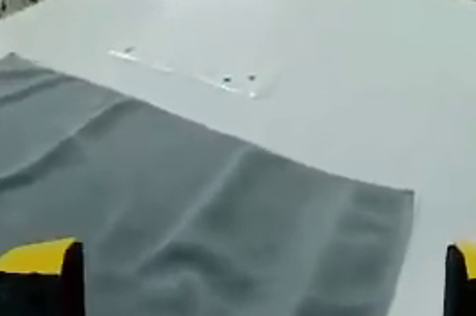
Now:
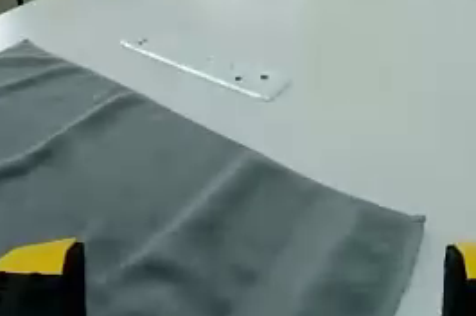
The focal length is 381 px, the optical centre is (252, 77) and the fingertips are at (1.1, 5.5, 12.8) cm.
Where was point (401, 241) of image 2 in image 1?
[396, 211]
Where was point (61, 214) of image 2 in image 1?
[79, 213]
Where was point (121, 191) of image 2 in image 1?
[133, 187]
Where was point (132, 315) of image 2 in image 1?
[162, 297]
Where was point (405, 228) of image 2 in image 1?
[398, 200]
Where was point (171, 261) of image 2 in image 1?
[192, 245]
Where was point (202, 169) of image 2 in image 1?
[207, 163]
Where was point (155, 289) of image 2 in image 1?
[182, 272]
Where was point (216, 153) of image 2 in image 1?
[218, 148]
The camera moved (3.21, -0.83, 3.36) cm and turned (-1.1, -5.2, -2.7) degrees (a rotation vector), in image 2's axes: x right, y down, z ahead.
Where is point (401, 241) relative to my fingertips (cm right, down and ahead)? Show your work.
In image 1: (396, 211)
Lens distortion: too large to triangulate
Depth ≈ 26.7 cm
Right of the camera ≈ 11.9 cm
Down from the camera ≈ 13.1 cm
Offset = (right, down, depth) - fingertips = (11.9, 13.1, 26.7) - (1.1, 5.5, 12.8) = (10.8, 7.6, 13.9) cm
Would closing now pinch that exact spot? no
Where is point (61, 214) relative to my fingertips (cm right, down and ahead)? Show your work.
In image 1: (79, 213)
Lens distortion: too large to triangulate
Depth ≈ 29.7 cm
Right of the camera ≈ -17.2 cm
Down from the camera ≈ 12.4 cm
Offset = (right, down, depth) - fingertips = (-17.2, 12.4, 29.7) - (1.1, 5.5, 12.8) = (-18.3, 6.9, 16.9) cm
Would closing now pinch that exact spot? no
